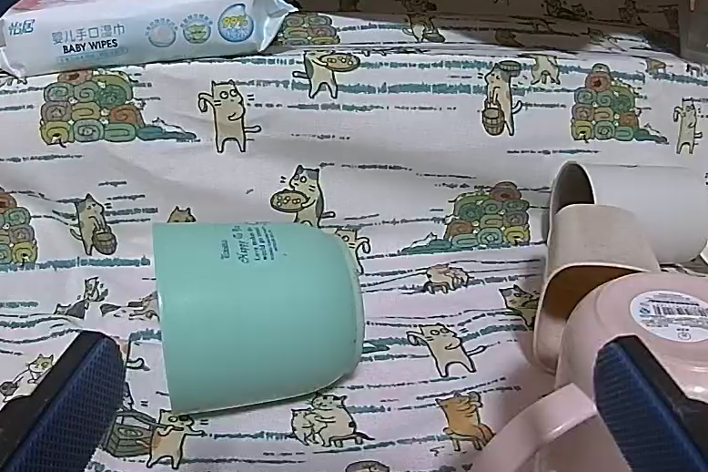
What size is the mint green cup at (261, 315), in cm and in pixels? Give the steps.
Real size ~ 8.2 cm
Edge pixels: (253, 223), (269, 402)
Size in pixels = sqrt((269 - 253)**2 + (402 - 223)**2) = 180 px
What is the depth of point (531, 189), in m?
0.425
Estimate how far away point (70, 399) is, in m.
0.084
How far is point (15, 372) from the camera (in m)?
0.264
